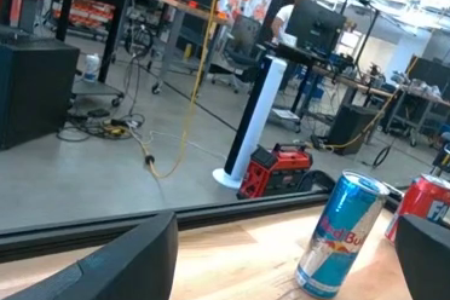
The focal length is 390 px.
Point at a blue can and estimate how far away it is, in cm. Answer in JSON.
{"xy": [358, 198], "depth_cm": 38.1}
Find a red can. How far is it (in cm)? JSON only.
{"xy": [427, 200], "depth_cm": 57.4}
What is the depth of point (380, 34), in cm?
495.1
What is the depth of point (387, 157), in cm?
473.3
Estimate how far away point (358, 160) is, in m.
4.422
